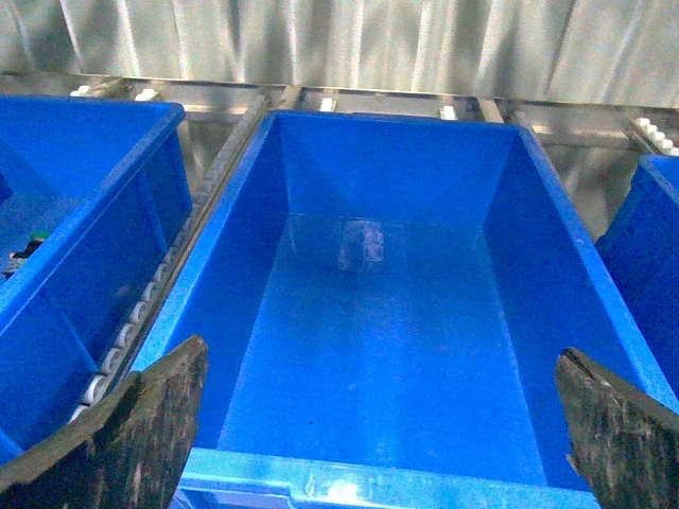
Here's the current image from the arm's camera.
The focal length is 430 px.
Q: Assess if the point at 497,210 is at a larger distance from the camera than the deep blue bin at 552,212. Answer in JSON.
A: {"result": true}
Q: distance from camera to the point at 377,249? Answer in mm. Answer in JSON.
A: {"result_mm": 648}
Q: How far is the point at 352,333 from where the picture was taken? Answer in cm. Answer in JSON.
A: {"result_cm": 52.0}
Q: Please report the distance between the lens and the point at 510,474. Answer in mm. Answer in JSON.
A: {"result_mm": 390}
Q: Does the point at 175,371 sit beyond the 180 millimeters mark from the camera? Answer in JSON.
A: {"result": false}
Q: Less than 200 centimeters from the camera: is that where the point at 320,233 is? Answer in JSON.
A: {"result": true}
